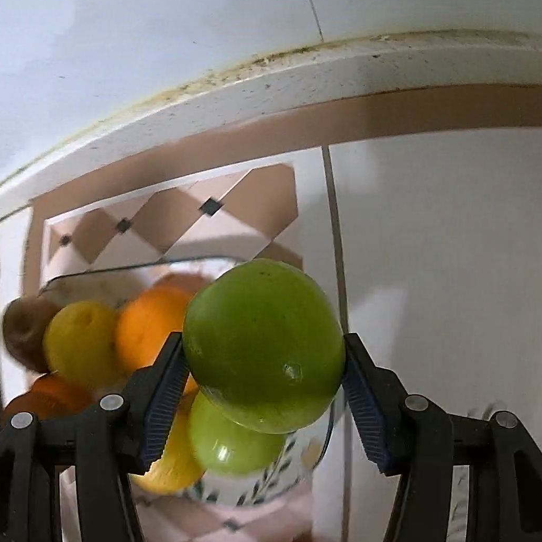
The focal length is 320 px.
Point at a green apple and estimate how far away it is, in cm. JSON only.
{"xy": [263, 341], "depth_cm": 8.9}
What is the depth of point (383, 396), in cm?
7.5
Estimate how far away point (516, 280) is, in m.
0.149
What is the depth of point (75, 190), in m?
0.279
